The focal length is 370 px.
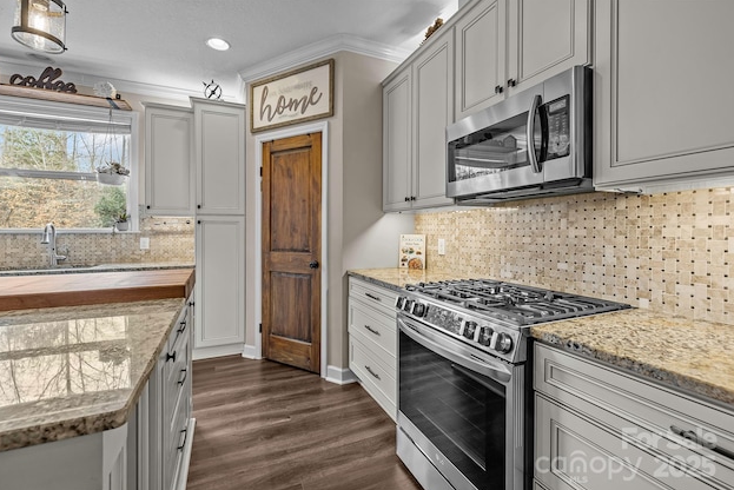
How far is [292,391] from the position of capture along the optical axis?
286 centimetres

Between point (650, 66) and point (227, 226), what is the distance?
3.38m

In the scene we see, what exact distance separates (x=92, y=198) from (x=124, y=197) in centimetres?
29

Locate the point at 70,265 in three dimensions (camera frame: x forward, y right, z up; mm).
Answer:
(3594, -2897, -202)

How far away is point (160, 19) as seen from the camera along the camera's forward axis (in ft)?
9.20

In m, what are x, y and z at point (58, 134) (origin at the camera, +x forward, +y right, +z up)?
(3.74, -3.13, 1.12)

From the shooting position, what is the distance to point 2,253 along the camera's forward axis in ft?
11.5

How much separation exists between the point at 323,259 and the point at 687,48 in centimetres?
253

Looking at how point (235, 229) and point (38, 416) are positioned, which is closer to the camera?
point (38, 416)

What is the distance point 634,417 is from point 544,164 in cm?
98

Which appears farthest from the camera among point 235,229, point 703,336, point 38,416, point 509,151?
point 235,229

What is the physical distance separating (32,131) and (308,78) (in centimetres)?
285

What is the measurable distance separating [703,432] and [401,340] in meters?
1.35

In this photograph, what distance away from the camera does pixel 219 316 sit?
143 inches

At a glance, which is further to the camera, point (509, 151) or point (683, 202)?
point (509, 151)

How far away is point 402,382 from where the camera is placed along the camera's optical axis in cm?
205

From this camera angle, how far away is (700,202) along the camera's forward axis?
1.40 metres

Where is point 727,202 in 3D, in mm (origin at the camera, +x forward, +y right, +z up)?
(1326, 1292, 154)

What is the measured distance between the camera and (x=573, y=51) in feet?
4.91

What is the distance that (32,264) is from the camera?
356cm

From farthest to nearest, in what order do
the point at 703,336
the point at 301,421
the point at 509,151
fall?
the point at 301,421 → the point at 509,151 → the point at 703,336

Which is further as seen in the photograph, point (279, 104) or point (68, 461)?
point (279, 104)

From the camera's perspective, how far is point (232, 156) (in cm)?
368
